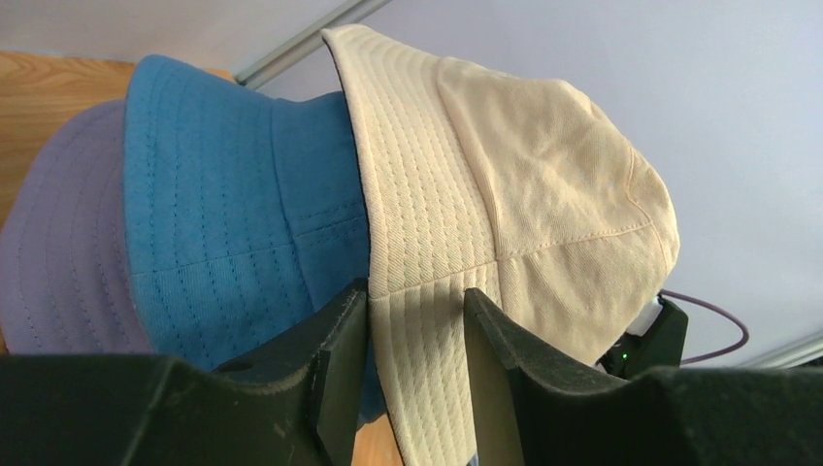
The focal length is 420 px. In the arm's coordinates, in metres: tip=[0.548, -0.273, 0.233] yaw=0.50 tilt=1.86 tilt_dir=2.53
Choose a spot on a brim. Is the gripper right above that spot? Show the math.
Brim: at (433, 238)
Spot straight below the gripper: (417, 289)
Offset right in the picture: about -0.013 m, after correcting for the viewing angle (in raw pixels, the point is right of the landing spot)
Offset up in the picture: about -0.001 m
Picture right, in the arm's axes = (cos(yaw), sin(yaw)) = (cos(0.50), sin(0.50)) = (0.878, 0.479)
Picture up, in the arm's axes = (-sin(yaw), cos(yaw)) = (-0.479, 0.878)
Move = offset right * picture right + offset up * picture up = -0.013 * (0.878, 0.479) + (-0.001) * (-0.479, 0.878) = (-0.011, -0.007) m
New position = tip + move = (0.548, -0.273) + (-0.011, -0.007) = (0.537, -0.280) m
Distance to move = sqrt((-0.011)^2 + (-0.007)^2) = 0.013 m
Lined up (within 0.02 m)? 0.013 < 0.02, so yes
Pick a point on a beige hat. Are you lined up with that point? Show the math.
Beige hat: at (518, 203)
Spot straight below the gripper: (417, 289)
Offset right in the picture: about 0.001 m
Offset up in the picture: about 0.025 m
Picture right, in the arm's axes = (cos(yaw), sin(yaw)) = (cos(0.50), sin(0.50)) = (0.878, 0.479)
Picture up, in the arm's axes = (-sin(yaw), cos(yaw)) = (-0.479, 0.878)
Move = offset right * picture right + offset up * picture up = 0.001 * (0.878, 0.479) + 0.025 * (-0.479, 0.878) = (-0.011, 0.022) m
New position = tip + move = (0.548, -0.273) + (-0.011, 0.022) = (0.537, -0.251) m
Distance to move = sqrt((-0.011)^2 + 0.022^2) = 0.025 m
Lined up (within 0.02 m)? 0.025 >= 0.02, so no
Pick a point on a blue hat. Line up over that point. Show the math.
Blue hat: at (244, 206)
Spot straight below the gripper: (417, 289)
Offset right in the picture: about -0.058 m
Offset up in the picture: about 0.003 m
Picture right, in the arm's axes = (cos(yaw), sin(yaw)) = (cos(0.50), sin(0.50)) = (0.878, 0.479)
Picture up, in the arm's axes = (-sin(yaw), cos(yaw)) = (-0.479, 0.878)
Move = offset right * picture right + offset up * picture up = -0.058 * (0.878, 0.479) + 0.003 * (-0.479, 0.878) = (-0.052, -0.025) m
New position = tip + move = (0.548, -0.273) + (-0.052, -0.025) = (0.496, -0.298) m
Distance to move = sqrt((-0.052)^2 + (-0.025)^2) = 0.058 m
Lined up before the move (within 0.02 m)? 0.058 >= 0.02, so no
